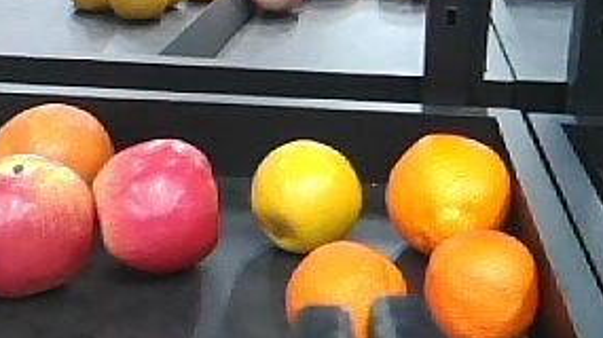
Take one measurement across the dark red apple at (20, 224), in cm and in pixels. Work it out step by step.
Physical size ≈ 9.0 cm
Edges: (7, 158), (34, 292)
Size in pixels = √((34 - 7)² + (292 - 158)²) = 137 px
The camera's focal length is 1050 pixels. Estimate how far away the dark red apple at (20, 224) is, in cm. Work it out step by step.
Depth = focal length × physical size / size in pixels = 1050 × 9.0 / 137 = 69.0 cm
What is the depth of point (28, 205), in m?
0.665
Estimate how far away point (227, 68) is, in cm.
99.5
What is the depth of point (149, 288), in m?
0.718
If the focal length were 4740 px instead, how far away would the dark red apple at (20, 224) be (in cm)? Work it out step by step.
Depth = focal length × physical size / size in pixels = 4740 × 9.0 / 137 = 311.4 cm
